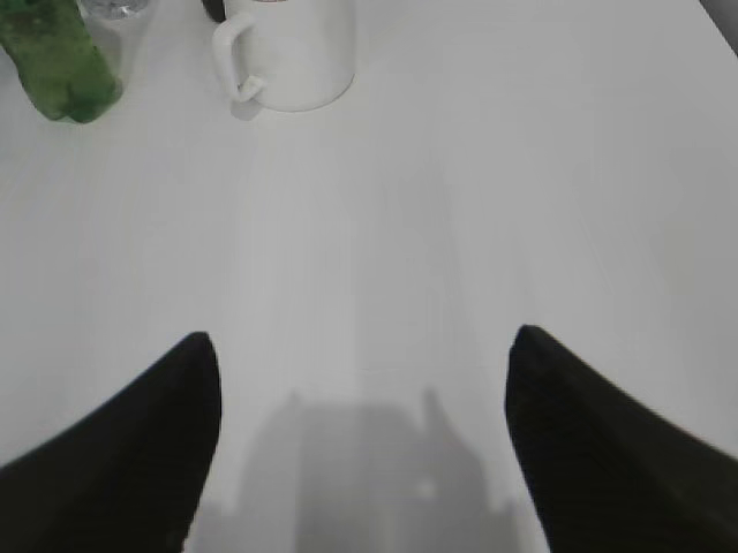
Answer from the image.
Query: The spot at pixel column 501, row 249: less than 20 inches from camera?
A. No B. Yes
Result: B
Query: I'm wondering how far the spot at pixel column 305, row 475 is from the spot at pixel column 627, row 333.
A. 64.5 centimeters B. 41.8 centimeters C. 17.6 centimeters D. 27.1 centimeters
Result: C
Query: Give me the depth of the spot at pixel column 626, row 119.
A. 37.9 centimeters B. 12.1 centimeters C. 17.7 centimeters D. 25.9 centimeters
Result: A
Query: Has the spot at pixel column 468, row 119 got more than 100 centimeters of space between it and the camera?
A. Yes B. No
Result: B
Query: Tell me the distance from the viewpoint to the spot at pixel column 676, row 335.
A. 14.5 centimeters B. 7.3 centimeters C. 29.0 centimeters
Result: C
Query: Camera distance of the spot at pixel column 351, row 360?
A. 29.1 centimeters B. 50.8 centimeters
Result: A
